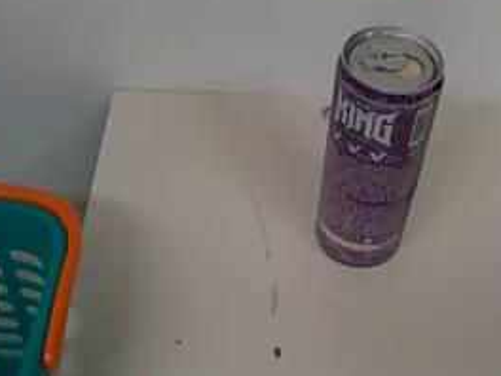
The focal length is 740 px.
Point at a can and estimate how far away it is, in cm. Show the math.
Position in the image: (389, 69)
Edge pixels: (329, 135), (424, 159)
Size in the image = √((424 - 329)² + (159 - 135)²) = 98 px
Actual size ≈ 5.5 cm
Depth = focal length · actual size / size in the image = 740 · 5.5 / 98 = 41.5 cm
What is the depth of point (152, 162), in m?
0.528
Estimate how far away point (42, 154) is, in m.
0.621
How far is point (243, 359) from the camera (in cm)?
42.9
